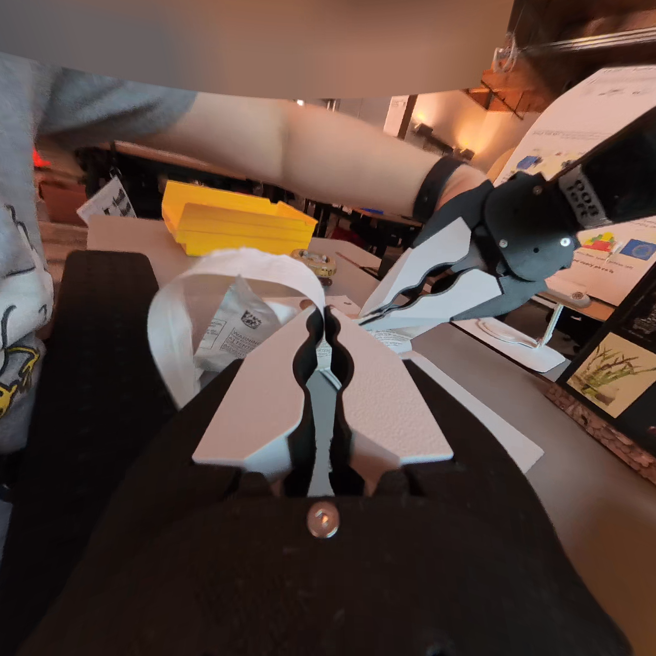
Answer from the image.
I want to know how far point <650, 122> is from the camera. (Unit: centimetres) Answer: 11.1 cm
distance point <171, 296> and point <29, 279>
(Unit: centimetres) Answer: 12.4 cm
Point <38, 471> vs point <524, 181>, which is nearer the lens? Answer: point <38, 471>
